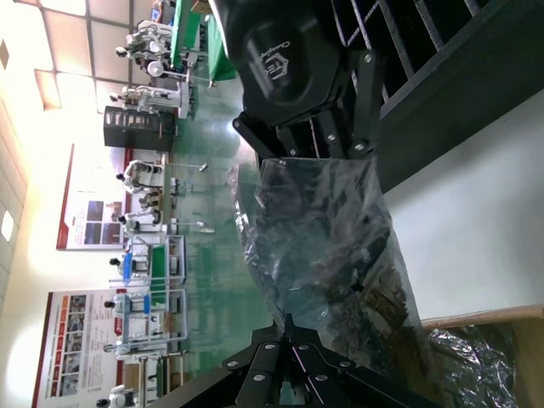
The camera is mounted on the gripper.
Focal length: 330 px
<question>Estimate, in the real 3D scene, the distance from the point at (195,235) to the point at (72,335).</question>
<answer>~3.08 m</answer>
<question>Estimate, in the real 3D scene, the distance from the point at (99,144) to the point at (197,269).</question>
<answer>~4.15 m</answer>
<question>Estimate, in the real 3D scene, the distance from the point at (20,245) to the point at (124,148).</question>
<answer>~2.89 m</answer>
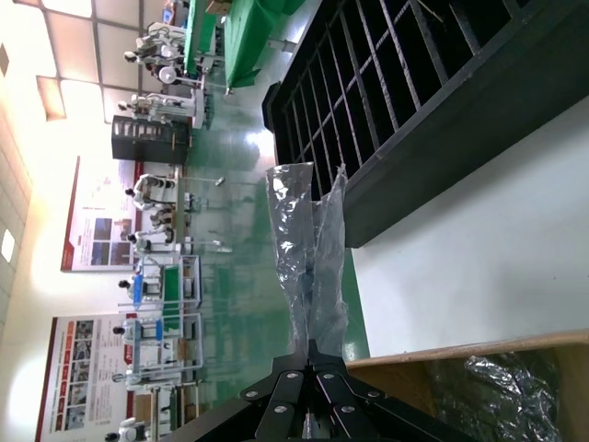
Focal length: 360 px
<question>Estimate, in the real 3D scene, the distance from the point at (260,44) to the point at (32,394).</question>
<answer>~6.91 m</answer>
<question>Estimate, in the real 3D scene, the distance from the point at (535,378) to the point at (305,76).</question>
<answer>~0.56 m</answer>
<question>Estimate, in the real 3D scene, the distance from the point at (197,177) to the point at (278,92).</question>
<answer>~6.89 m</answer>
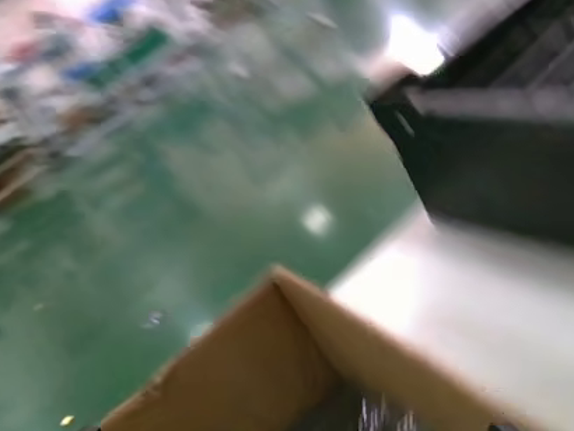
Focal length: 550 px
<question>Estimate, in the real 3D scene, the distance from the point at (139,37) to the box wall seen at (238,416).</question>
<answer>~6.69 m</answer>
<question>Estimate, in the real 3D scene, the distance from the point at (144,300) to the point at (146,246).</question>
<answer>~0.57 m</answer>
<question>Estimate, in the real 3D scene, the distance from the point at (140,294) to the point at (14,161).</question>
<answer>~3.81 m</answer>
